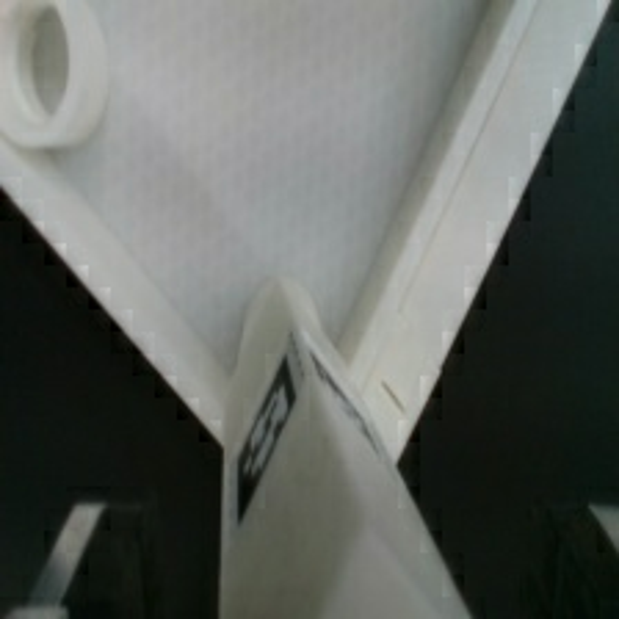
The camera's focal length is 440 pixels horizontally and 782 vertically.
Question: How far is the spot at (437, 418) from where the picture was taken? Answer in cm.
Answer: 19.4 cm

Question: Which is nearer to us in this shot, the spot at (598, 493) or the spot at (197, 95)?
Answer: the spot at (197, 95)

Question: What's the z-distance of the spot at (554, 440) from the camera? Answer in cm.
Answer: 20.1 cm

Question: Estimate the camera's range to the spot at (233, 29). Answer in cm.
Answer: 16.7 cm

